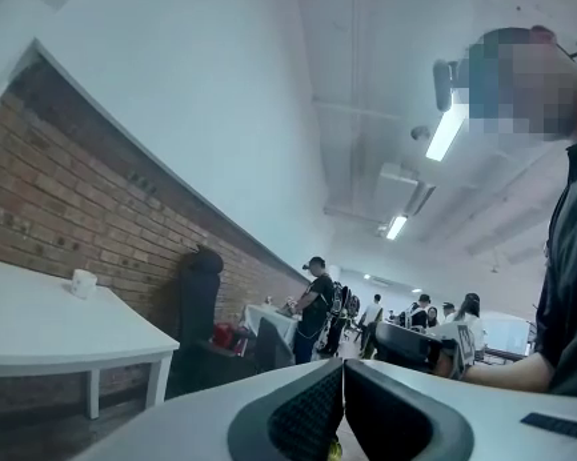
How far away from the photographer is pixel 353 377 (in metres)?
0.081

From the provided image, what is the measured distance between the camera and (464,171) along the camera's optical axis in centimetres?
215.0

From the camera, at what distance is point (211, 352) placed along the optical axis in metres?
1.035

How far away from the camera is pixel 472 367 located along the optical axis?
6.79 inches

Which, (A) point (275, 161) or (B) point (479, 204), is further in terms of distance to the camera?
(B) point (479, 204)

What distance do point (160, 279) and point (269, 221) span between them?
3.994 ft

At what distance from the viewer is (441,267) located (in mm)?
3800

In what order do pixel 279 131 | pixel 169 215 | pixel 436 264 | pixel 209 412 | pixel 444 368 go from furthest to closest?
pixel 436 264 → pixel 279 131 → pixel 169 215 → pixel 444 368 → pixel 209 412

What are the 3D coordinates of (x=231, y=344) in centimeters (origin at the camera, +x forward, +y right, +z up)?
(152.2, -50.9, -90.8)

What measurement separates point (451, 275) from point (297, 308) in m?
3.934

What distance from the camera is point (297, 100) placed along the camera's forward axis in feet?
6.549

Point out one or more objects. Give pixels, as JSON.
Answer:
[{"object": "small white cup", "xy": [84, 281]}]

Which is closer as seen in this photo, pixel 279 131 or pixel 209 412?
pixel 209 412

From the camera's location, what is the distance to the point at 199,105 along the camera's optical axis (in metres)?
1.058

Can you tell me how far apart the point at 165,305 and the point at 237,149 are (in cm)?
118.5

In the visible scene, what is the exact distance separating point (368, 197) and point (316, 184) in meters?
1.103

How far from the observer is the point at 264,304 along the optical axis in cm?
254.0

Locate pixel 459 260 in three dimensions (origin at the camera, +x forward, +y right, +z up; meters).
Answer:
(3.717, 4.090, -0.623)
